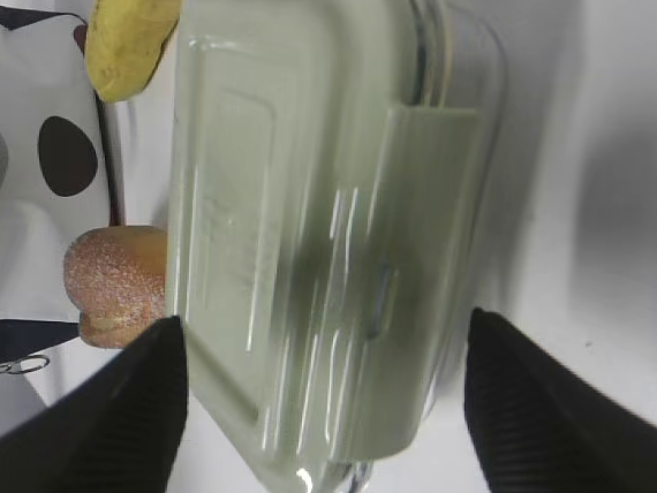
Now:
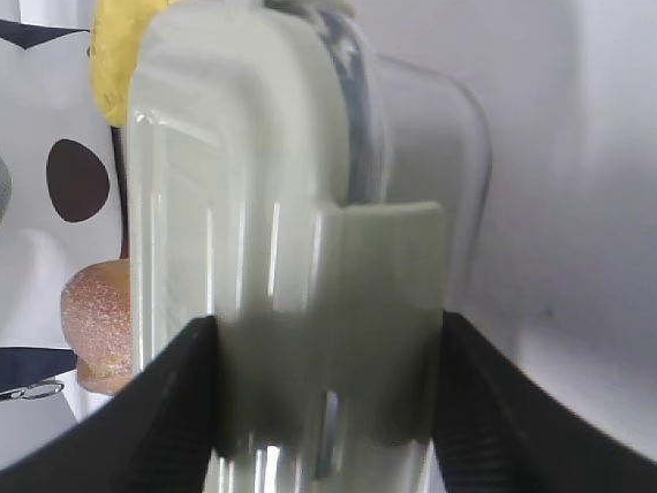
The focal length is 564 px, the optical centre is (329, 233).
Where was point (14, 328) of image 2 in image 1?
[5, 301]
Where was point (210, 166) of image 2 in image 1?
[264, 88]
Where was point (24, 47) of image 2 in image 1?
[10, 29]
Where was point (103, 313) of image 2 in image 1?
[112, 268]
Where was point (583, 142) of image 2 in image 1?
[558, 71]
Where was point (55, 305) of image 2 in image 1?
[46, 277]
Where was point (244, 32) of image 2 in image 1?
out of view
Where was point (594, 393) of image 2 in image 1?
[568, 271]
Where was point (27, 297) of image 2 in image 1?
[19, 269]
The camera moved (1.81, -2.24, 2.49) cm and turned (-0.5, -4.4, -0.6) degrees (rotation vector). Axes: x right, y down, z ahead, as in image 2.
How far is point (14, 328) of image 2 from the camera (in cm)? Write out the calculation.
In image 1: (5, 301)
Lens distortion: small
Without the rotation = (5, 301) rotated by (0.5, 4.4, 0.6) degrees = (60, 290)
Parallax in x = 60 - 14 = 46 px
Pixels from centre = 60 - 329 = -269 px
Depth = (focal length * move right - pixels from centre * move ahead) / parallax = (564 * 1.81 - (-269) * 2.49) / 46 = (1020.84 - (-669.81)) / 46 = 1690.65 / 46 = 36.8 cm
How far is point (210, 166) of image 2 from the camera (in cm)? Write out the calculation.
In image 1: (264, 88)
Lens distortion: small
Without the rotation = (264, 88) rotated by (0.5, 4.4, 0.6) degrees = (309, 83)
Parallax in x = 309 - 210 = 99 px
Pixels from centre = 309 - 329 = -20 px
Depth = (focal length * move right - pixels from centre * move ahead) / parallax = (564 * 1.81 - (-20) * 2.49) / 99 = (1020.84 - (-49.8)) / 99 = 1070.64 / 99 = 10.8 cm
